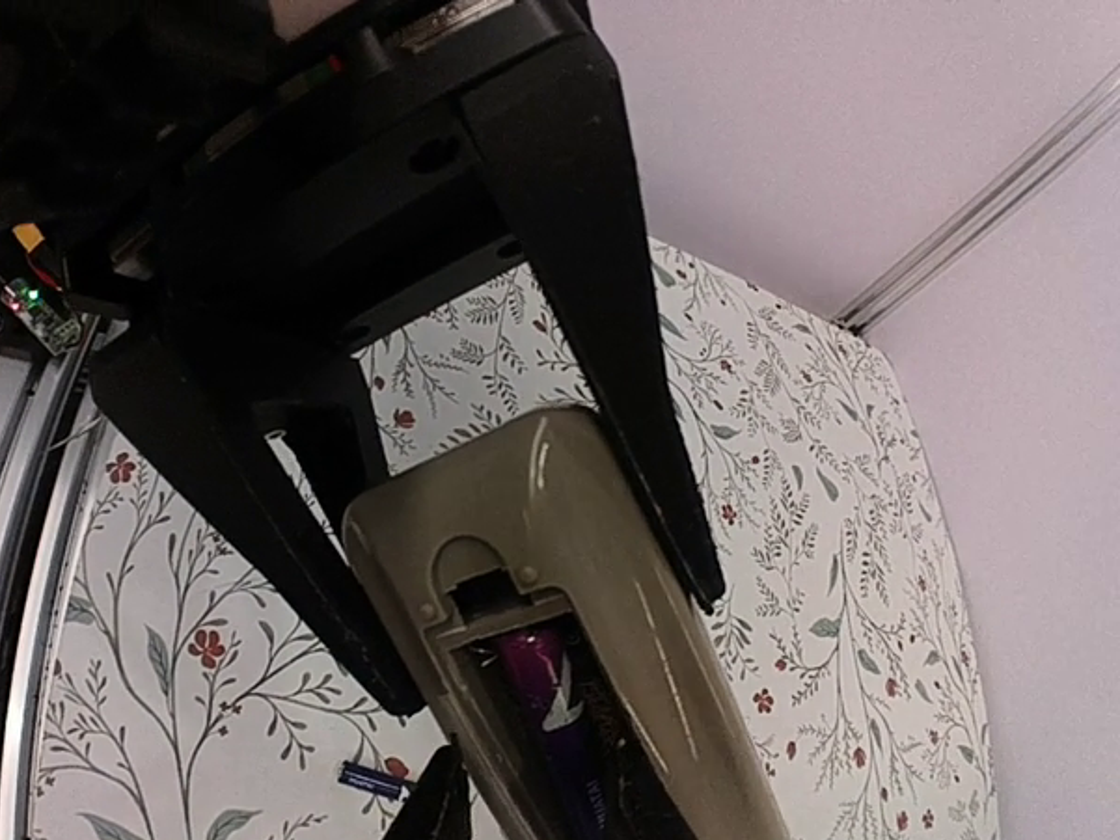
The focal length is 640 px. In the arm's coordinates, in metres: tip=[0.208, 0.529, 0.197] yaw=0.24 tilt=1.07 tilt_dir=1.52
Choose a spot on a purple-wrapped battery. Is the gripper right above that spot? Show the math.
Purple-wrapped battery: pixel (537, 669)
Spot straight below the gripper: (534, 767)
Gap right in the image: about -0.005 m
Gap up in the image: about 0.014 m
Image right, in the arm's axes = (cos(yaw), sin(yaw)) = (cos(0.24), sin(0.24)) = (0.971, 0.238)
Image up, in the arm's axes = (-sin(yaw), cos(yaw)) = (-0.238, 0.971)
Move = gap right * image right + gap up * image up = -0.005 * (0.971, 0.238) + 0.014 * (-0.238, 0.971) = (-0.008, 0.012) m
New position = tip + move = (0.208, 0.529) + (-0.008, 0.012) = (0.200, 0.541) m
Distance to move = sqrt((-0.008)^2 + 0.012^2) = 0.014 m
Lined up (within 0.02 m)? 0.014 < 0.02, so yes
